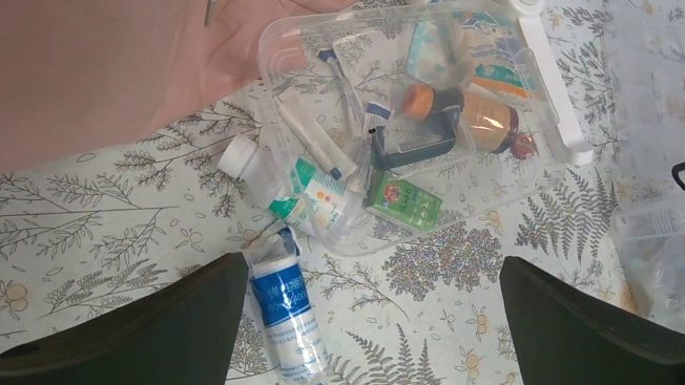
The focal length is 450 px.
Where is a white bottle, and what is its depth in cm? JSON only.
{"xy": [247, 164], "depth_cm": 30.6}
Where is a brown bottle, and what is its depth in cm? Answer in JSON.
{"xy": [489, 116], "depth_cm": 38.3}
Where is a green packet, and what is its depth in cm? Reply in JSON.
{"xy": [399, 201], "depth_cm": 36.4}
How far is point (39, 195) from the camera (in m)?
0.285
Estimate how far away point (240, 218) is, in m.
0.332
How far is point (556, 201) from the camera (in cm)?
45.7
